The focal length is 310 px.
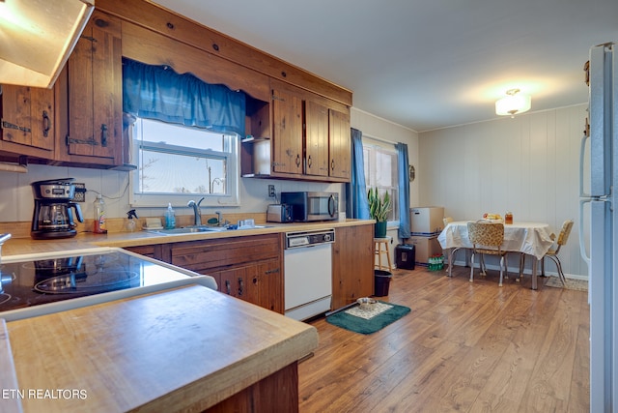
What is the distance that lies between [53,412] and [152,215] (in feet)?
7.59

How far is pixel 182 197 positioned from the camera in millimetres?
2615

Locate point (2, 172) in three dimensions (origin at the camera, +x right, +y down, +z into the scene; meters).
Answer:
(-1.82, -0.20, 1.81)

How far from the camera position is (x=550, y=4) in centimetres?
214

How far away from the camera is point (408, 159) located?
5711 millimetres

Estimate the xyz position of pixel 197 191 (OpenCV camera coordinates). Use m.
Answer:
(-1.02, -0.14, 2.79)

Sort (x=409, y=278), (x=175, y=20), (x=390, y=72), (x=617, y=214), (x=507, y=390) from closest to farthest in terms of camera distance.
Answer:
(x=617, y=214)
(x=507, y=390)
(x=175, y=20)
(x=390, y=72)
(x=409, y=278)

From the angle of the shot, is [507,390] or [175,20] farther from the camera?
[175,20]

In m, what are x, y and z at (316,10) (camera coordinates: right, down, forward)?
(0.05, -1.39, 2.16)

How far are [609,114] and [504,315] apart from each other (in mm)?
2261

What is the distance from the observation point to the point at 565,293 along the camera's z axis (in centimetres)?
368

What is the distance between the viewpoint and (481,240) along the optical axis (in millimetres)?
4109

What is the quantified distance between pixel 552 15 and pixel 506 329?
2.53 meters

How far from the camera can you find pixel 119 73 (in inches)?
76.9

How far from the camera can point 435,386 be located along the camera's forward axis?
1.87 meters

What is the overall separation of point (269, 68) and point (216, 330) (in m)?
2.78

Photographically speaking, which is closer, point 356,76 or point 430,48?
point 430,48

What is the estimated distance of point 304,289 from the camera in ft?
9.02

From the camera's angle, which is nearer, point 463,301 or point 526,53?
point 526,53

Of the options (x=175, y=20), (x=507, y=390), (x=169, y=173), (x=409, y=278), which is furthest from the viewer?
(x=409, y=278)

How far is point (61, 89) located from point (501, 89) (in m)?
4.31

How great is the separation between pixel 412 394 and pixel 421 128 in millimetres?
4837

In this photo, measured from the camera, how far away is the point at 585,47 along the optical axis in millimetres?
2734
